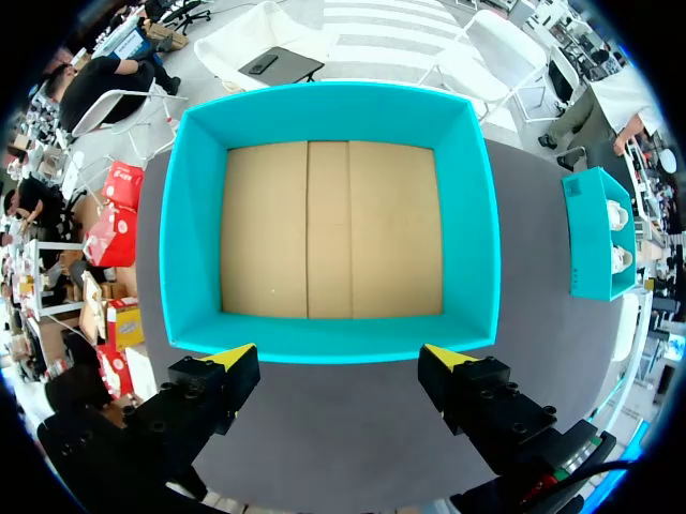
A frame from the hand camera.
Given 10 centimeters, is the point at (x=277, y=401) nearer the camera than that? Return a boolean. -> False
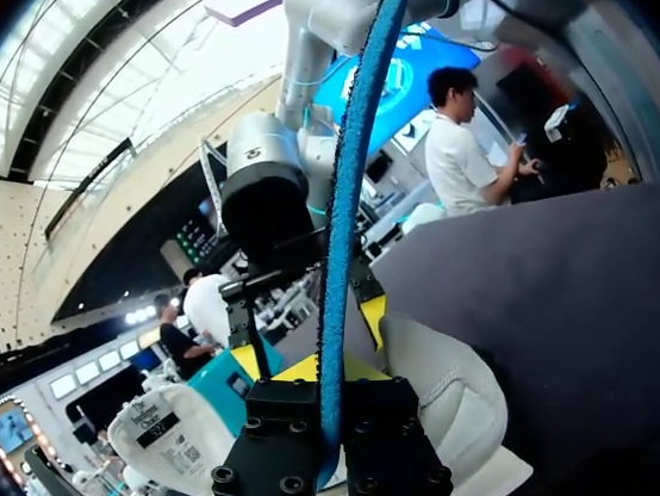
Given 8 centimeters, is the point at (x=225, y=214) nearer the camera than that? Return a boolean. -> False
